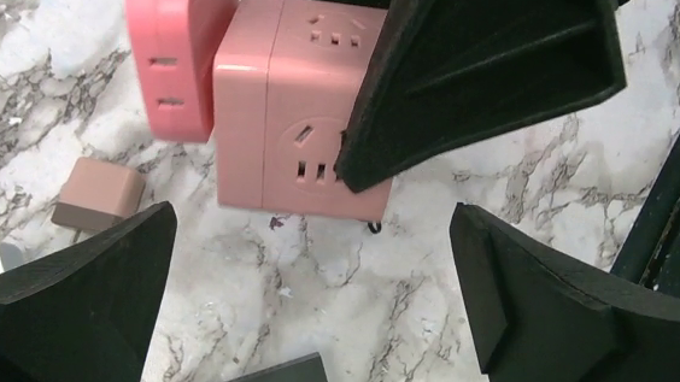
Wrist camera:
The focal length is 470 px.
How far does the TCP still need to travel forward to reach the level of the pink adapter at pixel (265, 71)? 2.2 centimeters
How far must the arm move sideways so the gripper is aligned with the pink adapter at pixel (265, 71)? left 1.4 centimeters
